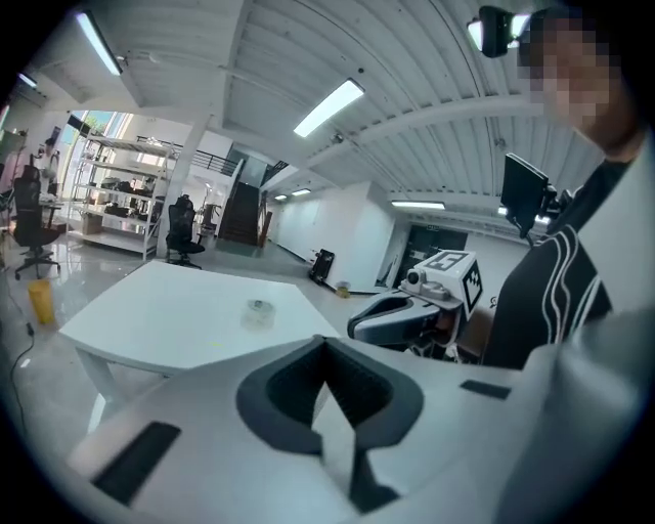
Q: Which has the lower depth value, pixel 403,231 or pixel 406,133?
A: It looks like pixel 406,133 is nearer.
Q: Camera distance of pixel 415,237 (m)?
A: Pixel 415,237 sits about 4.6 m away.
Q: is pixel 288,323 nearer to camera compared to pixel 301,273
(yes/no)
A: yes
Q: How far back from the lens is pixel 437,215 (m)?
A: Depth: 3.5 m.
